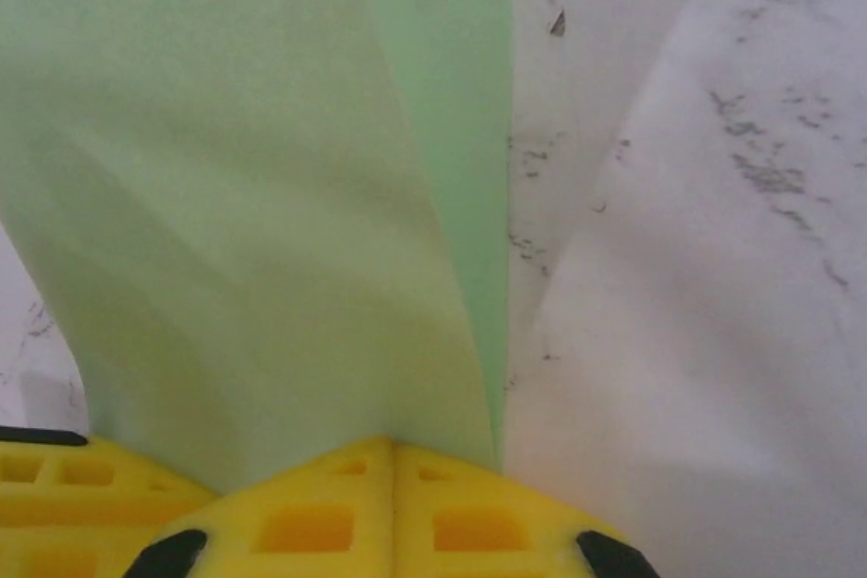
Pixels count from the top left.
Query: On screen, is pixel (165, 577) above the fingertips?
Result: nope
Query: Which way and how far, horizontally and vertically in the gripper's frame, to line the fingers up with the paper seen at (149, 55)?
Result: left by 3.6 centimetres and up by 6.0 centimetres
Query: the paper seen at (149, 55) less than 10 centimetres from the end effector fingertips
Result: yep
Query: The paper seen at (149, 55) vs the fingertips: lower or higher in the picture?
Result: higher
